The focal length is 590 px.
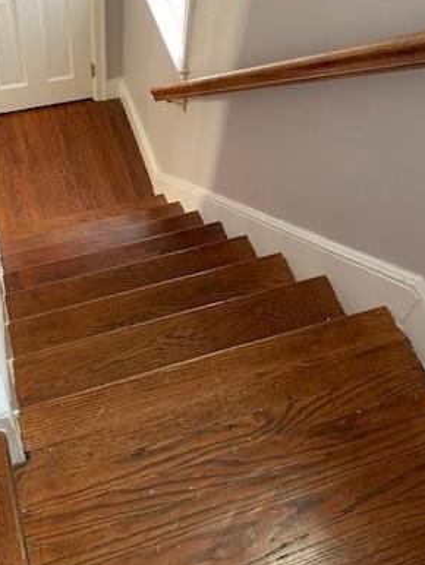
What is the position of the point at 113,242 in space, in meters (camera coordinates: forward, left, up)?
(2.47, 0.42, 0.17)

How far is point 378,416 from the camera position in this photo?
4.15 feet

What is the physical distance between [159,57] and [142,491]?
2251 mm

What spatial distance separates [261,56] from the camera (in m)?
1.71

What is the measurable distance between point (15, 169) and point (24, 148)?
174mm

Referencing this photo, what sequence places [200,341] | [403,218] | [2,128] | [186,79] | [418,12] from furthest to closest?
[2,128] → [186,79] → [200,341] → [403,218] → [418,12]

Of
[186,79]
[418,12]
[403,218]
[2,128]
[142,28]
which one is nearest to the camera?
[418,12]

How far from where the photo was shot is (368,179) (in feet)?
4.54

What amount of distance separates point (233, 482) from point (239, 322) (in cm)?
50

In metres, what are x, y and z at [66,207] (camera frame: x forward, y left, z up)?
(3.30, 0.83, 0.43)

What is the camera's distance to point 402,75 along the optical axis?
3.84ft

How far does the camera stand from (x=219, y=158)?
7.51 ft

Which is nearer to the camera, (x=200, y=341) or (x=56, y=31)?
(x=200, y=341)

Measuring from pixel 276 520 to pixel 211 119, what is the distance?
155 cm

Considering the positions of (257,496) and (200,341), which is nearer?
(257,496)

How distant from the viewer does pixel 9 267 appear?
7.43 feet

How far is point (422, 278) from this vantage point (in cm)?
130

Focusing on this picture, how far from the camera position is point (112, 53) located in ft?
11.7

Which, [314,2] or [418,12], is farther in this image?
[314,2]

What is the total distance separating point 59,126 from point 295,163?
2.37m

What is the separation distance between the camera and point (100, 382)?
1432 mm

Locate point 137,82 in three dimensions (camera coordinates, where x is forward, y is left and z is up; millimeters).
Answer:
(3387, 447, 1186)

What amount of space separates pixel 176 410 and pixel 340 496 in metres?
0.34
